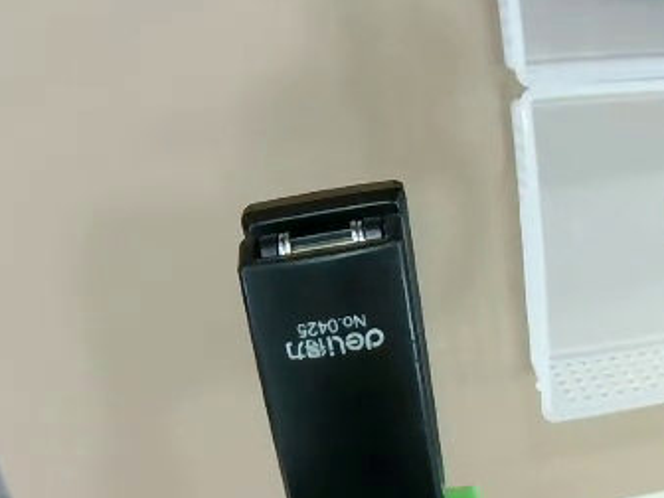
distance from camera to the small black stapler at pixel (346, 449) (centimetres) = 11.4
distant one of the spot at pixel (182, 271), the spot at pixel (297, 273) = spot at pixel (182, 271)
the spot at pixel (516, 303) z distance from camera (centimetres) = 50.0
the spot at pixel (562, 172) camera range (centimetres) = 47.5
